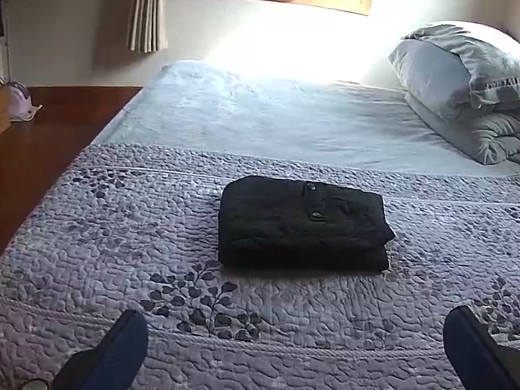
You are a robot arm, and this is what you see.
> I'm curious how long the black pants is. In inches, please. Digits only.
13.0
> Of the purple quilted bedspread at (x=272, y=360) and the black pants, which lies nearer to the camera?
purple quilted bedspread
